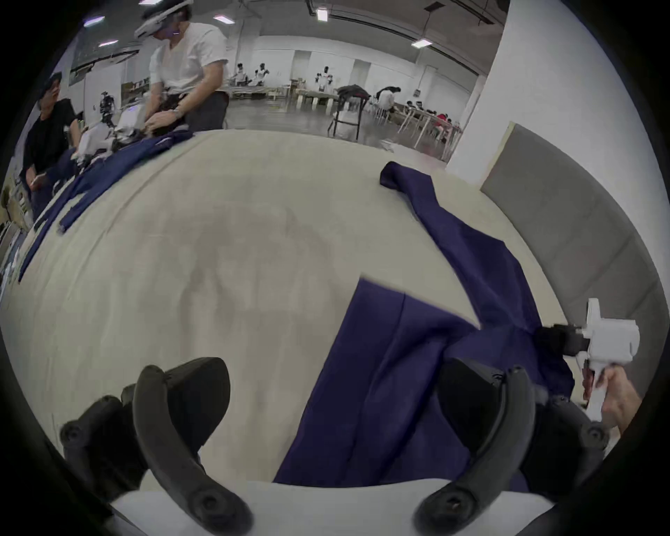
From the viewpoint of this photo, point (198, 262) is 0.185 m away.
The distance from the camera to point (343, 156) is 0.468 m.
As for point (243, 315) and point (255, 216), the farther away is point (255, 216).
In this image, the depth of point (294, 330) is roughly 0.168 m.
